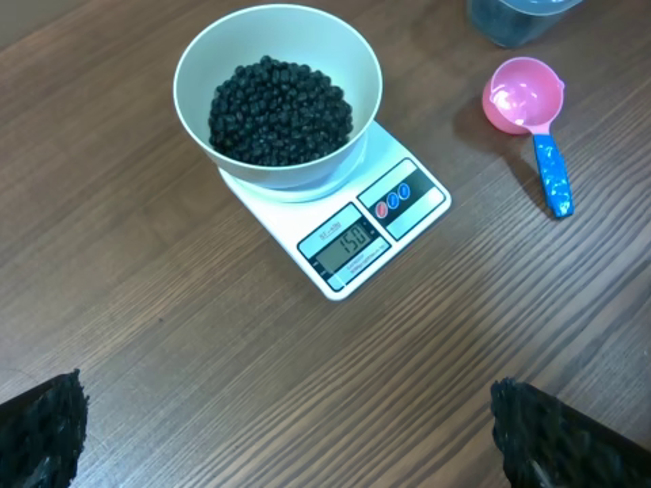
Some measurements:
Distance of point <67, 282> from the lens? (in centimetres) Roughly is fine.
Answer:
approx. 39 centimetres
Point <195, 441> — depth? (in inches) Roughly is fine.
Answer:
approx. 14 inches
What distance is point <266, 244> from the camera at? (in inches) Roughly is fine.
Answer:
approx. 16 inches
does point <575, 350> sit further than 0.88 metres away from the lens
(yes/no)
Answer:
no
